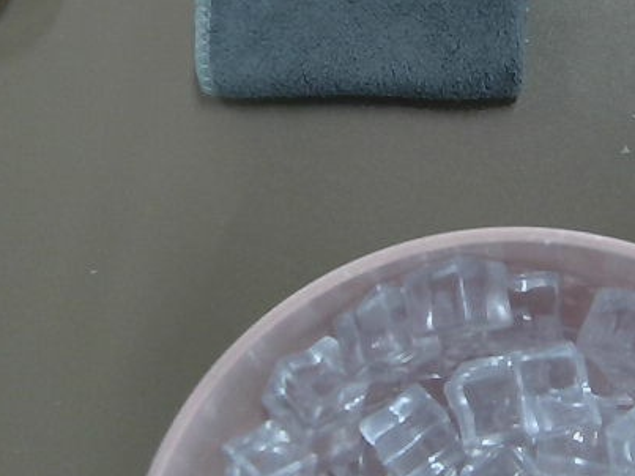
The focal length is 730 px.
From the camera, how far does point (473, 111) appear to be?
272 millimetres

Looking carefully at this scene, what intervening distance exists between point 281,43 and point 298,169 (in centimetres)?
4.8

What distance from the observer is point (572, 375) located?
8.44 inches

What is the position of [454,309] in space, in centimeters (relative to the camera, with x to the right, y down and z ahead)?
(4.0, 2.1, 21.0)

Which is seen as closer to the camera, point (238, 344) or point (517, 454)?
point (238, 344)

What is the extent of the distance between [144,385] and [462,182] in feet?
0.482

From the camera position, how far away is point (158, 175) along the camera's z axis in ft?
0.965

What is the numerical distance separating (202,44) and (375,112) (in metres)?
0.070

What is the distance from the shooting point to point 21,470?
0.306 m

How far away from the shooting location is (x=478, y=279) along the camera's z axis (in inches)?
8.01

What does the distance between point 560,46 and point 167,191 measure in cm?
16.2

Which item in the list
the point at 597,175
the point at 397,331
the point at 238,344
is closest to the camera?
the point at 238,344

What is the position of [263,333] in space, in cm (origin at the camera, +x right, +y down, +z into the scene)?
(-1.3, 2.4, 18.6)

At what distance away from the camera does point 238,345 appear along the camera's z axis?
0.614 ft

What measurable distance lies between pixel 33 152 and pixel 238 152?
0.083 m

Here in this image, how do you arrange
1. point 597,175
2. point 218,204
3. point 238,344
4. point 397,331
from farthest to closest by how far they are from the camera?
point 218,204
point 597,175
point 397,331
point 238,344

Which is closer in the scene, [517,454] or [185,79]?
[517,454]

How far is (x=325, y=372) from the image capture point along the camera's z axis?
0.224m

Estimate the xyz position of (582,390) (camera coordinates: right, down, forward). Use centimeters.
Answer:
(7.9, 4.5, 21.4)

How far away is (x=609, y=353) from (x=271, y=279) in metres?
0.130

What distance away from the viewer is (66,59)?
11.76 inches

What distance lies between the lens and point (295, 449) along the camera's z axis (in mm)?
228

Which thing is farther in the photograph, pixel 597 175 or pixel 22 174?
pixel 22 174
